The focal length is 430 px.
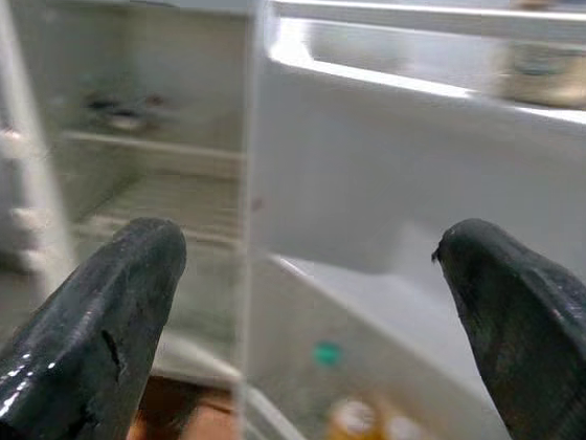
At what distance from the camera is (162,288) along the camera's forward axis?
0.279 feet

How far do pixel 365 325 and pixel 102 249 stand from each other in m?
0.342

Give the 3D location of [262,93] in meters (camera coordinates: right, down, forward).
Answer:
(-0.029, -0.119, 0.398)

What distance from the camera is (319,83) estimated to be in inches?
14.51

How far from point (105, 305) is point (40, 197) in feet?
2.306

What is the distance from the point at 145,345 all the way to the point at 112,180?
0.852 metres

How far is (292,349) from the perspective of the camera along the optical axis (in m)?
0.520

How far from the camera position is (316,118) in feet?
1.351

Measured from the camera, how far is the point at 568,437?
0.207ft

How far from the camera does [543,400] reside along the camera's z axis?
67mm

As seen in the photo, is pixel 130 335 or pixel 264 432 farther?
pixel 264 432

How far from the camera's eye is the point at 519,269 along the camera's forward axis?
75 mm

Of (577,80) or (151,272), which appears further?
(577,80)

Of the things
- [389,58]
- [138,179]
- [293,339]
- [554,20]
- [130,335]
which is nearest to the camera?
[130,335]

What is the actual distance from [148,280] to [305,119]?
0.357 meters

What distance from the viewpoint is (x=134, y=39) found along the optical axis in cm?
83.2

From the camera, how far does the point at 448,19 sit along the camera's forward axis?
269mm

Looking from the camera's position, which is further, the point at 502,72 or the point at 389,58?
the point at 389,58

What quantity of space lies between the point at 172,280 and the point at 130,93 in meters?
0.881

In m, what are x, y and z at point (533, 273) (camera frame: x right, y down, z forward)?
(0.041, 0.009, 0.073)

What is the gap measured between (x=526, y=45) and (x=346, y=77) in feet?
0.400

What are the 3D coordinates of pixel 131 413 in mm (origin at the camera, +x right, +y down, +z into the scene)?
(-28, 33, 71)

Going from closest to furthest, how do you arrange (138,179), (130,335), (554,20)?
(130,335)
(554,20)
(138,179)
